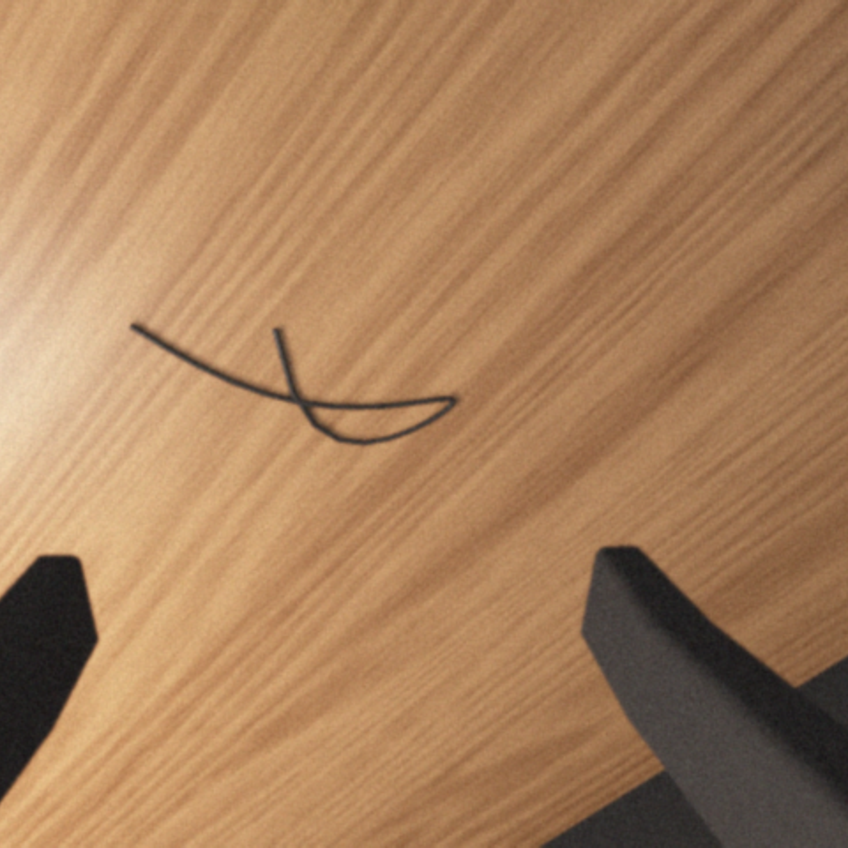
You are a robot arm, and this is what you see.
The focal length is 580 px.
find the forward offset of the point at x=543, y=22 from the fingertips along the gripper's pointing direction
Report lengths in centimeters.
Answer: About 19.1 cm.
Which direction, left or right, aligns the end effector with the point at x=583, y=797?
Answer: Right, that's it.
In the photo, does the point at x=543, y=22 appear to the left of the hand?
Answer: Nope
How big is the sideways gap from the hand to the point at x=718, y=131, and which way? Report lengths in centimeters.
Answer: Close to 16.6 cm right.
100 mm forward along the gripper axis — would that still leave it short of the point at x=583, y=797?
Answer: Yep
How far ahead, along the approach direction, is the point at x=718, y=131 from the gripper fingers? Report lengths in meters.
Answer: The point at x=718, y=131: 0.191 m.
